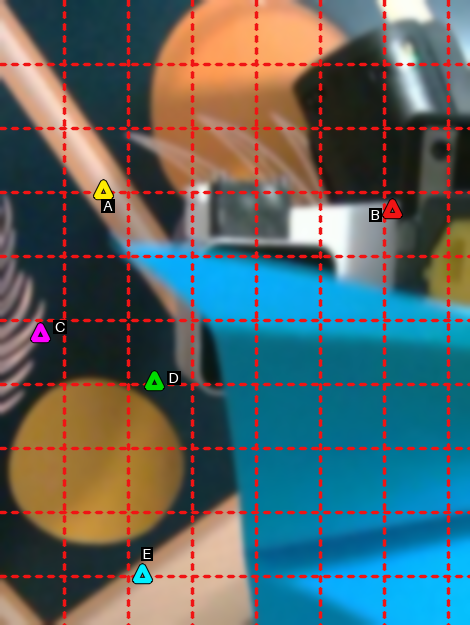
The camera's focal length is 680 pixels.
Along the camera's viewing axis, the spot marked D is 71.3 centimeters out.
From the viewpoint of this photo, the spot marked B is 21.4 centimeters away.
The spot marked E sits 71.9 centimeters from the camera.
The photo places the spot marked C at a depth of 70.0 centimeters.
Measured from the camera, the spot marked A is 69.6 centimeters away.
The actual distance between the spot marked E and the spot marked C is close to 27.9 centimeters.
